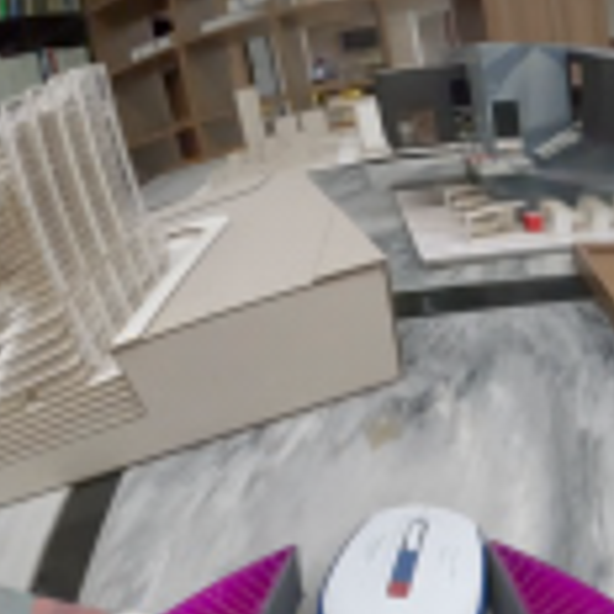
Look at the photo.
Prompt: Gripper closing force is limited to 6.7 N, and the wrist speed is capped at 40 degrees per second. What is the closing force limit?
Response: The gripper closing force is limited to 6.7 N.

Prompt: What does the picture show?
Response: A gripper with magenta fingers and a white rounded object between them, over a marble-patterned surface holding architectural models.

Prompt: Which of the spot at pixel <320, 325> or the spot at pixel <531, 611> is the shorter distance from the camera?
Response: the spot at pixel <531, 611>

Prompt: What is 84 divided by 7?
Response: It's 12.

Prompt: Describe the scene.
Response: A pale architectural model with tall slatted structures sits on a grey and white marble-patterned surface. A white, rounded object is between magenta gripper fingers at the bottom. Smaller models, dark screen-like panels and wooden shelves are in the background.

